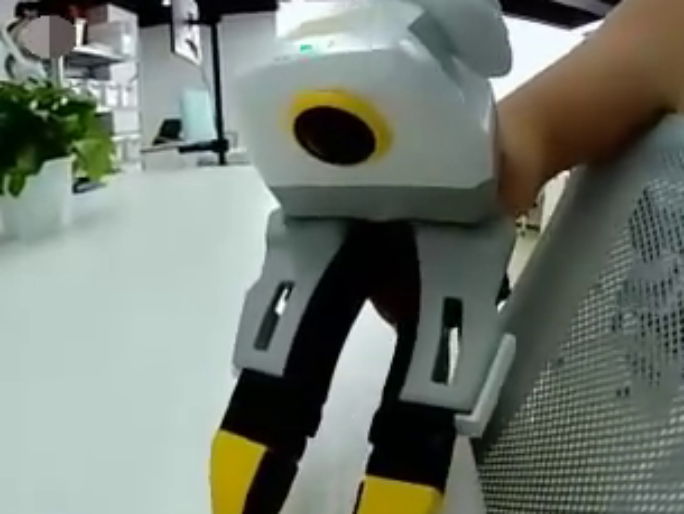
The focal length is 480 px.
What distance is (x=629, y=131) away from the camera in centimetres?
21.5

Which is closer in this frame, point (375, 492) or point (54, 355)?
point (375, 492)

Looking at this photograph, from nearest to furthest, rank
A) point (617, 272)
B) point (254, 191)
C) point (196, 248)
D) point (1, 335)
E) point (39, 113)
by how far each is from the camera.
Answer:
point (617, 272) → point (1, 335) → point (196, 248) → point (39, 113) → point (254, 191)

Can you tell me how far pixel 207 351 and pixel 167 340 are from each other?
0.119 ft

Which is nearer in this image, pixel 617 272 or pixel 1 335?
pixel 617 272

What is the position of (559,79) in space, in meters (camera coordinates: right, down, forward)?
(0.114, -0.099, 0.220)

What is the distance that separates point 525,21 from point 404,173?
6.52 m

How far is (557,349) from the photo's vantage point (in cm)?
22.2

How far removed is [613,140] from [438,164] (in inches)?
6.06

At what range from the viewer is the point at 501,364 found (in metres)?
0.13

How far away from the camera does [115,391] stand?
0.773 feet

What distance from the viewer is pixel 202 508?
0.16 m

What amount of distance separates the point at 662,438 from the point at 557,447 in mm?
59

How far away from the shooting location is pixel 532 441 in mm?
206

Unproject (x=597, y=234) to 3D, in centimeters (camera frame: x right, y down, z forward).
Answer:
(13.4, -1.9, 22.4)

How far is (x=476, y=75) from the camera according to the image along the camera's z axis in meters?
0.13

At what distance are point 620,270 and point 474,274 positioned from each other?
0.374ft

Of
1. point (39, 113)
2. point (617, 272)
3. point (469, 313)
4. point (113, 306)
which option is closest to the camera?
point (469, 313)

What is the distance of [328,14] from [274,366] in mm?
112

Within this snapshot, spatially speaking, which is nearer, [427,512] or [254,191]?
[427,512]

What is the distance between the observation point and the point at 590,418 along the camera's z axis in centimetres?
18.1

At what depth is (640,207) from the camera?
203 millimetres

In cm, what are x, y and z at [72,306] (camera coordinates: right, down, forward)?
(-23.1, 3.3, 36.3)
